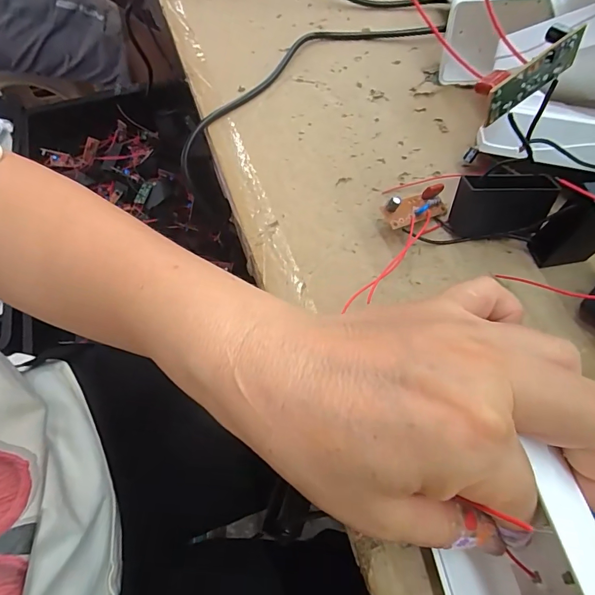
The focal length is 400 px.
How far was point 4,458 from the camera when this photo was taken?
0.227m

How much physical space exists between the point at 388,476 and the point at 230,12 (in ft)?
1.297

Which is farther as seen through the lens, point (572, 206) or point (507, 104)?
point (572, 206)

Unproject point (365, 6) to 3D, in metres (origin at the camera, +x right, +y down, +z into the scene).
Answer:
(0.059, -0.256, 0.354)

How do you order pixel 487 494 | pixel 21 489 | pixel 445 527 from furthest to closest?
1. pixel 21 489
2. pixel 445 527
3. pixel 487 494

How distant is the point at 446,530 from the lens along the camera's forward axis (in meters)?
0.131

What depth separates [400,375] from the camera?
11.6 cm

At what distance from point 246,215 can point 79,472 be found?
210 mm

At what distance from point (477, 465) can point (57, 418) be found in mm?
306

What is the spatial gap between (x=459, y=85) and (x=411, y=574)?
31.3cm

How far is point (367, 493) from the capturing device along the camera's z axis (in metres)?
0.116

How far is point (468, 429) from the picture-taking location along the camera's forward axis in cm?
10.4

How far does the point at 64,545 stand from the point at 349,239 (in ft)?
0.803

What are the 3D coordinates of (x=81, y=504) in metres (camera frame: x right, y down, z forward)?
(-0.138, 0.132, 0.257)

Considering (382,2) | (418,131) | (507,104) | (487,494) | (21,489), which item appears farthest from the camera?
(382,2)

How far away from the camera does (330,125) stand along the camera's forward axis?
284 millimetres

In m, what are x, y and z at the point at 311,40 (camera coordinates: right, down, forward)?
(0.011, -0.209, 0.328)

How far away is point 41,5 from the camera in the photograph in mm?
750

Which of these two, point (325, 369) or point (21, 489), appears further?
point (21, 489)

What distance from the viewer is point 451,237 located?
0.783ft

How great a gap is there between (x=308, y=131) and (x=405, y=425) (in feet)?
0.760

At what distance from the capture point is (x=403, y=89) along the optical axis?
302mm

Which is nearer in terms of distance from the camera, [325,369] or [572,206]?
[325,369]
